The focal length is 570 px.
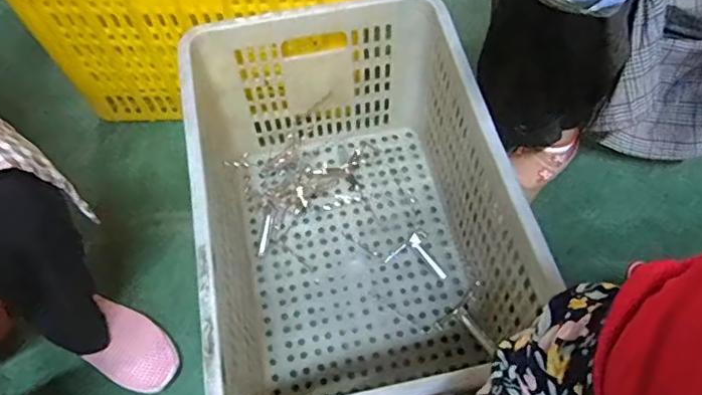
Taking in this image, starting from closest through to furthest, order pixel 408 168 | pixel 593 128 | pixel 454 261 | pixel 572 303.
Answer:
pixel 572 303 → pixel 593 128 → pixel 454 261 → pixel 408 168

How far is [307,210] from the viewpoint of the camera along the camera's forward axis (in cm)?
92.3

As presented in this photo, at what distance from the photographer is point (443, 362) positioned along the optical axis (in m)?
0.797

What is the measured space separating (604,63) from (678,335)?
0.584 metres

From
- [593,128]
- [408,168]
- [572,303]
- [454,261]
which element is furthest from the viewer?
[408,168]

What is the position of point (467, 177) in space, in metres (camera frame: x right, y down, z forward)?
(0.153, -0.026, 0.756)

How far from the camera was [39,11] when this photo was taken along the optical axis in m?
0.816

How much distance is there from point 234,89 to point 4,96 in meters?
0.777

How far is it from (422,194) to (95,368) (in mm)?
552

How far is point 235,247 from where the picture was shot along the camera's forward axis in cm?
87.1

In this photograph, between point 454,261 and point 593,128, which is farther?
point 454,261

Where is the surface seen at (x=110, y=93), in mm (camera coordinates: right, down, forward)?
(-404, -173, 978)

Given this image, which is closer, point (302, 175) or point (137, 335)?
point (137, 335)

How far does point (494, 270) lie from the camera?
71.9 cm

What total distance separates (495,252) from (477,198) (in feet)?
0.244

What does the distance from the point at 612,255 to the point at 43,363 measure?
87.3 cm

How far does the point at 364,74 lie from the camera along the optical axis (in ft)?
2.920

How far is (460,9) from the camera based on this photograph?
1.228m

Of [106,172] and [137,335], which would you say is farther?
[106,172]

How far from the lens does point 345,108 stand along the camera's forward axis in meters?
0.948

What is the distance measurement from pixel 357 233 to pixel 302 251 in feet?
0.299

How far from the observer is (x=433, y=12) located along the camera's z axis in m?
0.793

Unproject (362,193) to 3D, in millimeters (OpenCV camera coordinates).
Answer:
(19, -6, 940)
